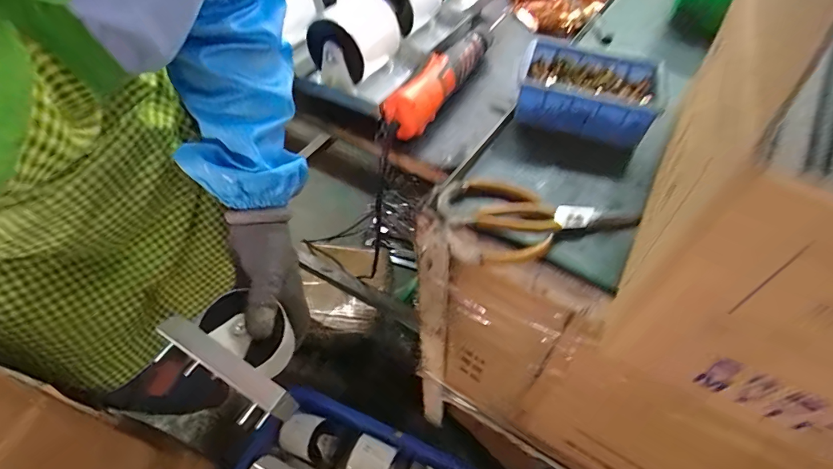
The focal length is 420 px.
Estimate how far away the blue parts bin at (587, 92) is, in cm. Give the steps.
Edges: (520, 79), (660, 109)
Real size ≈ 15.1 cm
Size in pixels = √((660 - 520)² + (109 - 79)²) = 143 px
Distance from the camera = focal length · real size / size in pixels = 420 · 15.1 / 143 = 44.3 cm
